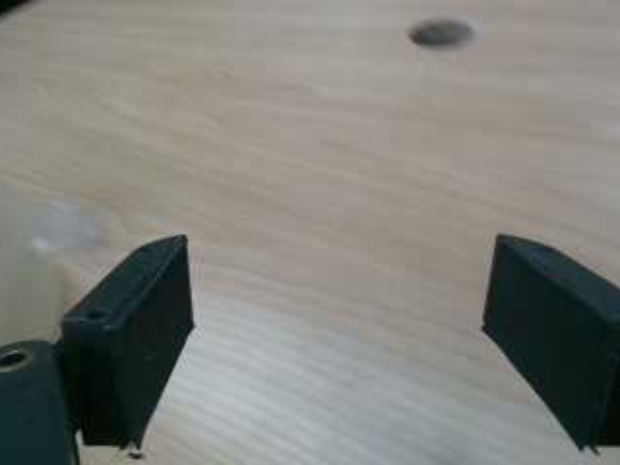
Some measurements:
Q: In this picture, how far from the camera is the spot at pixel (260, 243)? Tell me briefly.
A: Roughly 215 mm from the viewpoint.
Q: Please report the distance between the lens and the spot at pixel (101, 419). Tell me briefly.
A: 67 mm from the camera.
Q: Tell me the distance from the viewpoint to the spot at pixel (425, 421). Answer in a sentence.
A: It's roughly 152 mm from the lens.
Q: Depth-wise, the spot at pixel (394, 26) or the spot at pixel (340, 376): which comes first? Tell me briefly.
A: Should be the spot at pixel (340, 376).
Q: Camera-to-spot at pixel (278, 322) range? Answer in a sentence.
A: It's roughly 185 mm from the lens.
